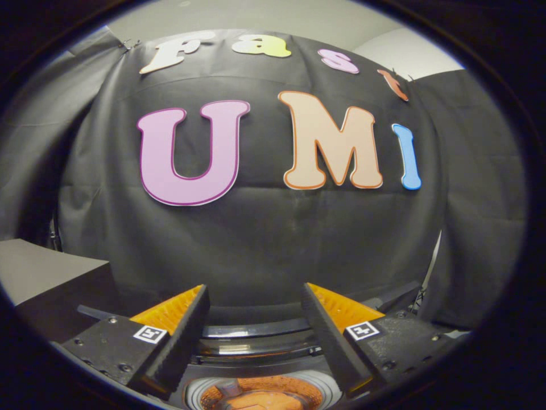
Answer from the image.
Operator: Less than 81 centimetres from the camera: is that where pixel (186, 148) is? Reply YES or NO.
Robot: YES
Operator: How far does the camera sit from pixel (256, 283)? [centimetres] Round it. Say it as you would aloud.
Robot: forty-three centimetres
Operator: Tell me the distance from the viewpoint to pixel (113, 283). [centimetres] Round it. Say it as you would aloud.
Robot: sixteen centimetres
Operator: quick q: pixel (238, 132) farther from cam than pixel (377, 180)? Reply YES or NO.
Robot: NO
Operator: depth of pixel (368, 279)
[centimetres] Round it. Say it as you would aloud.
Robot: forty-nine centimetres
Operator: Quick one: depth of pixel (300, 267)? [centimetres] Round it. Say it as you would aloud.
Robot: forty-five centimetres
